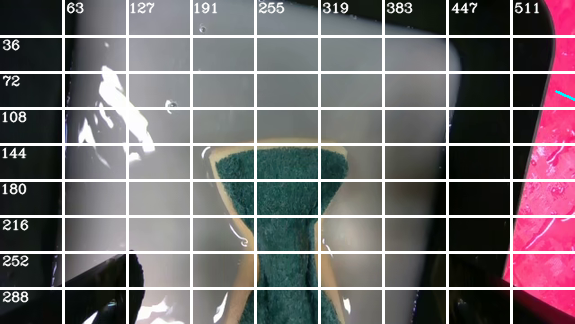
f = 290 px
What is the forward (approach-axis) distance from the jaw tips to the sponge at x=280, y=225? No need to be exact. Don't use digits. Fourteen millimetres
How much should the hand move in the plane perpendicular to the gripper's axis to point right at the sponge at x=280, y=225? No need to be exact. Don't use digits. Left two millimetres, up six millimetres
